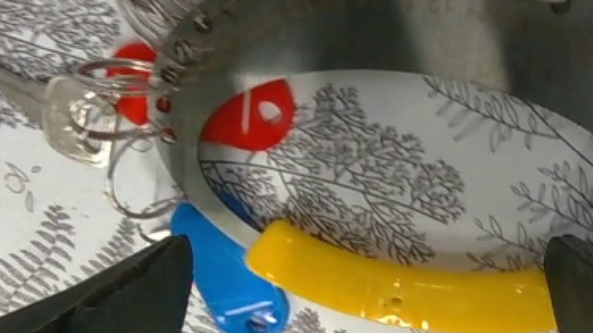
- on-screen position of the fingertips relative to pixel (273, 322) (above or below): above
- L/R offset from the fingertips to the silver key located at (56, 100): 83 mm to the left
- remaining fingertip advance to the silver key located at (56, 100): 37 mm
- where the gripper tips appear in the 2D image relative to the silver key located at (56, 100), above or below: below
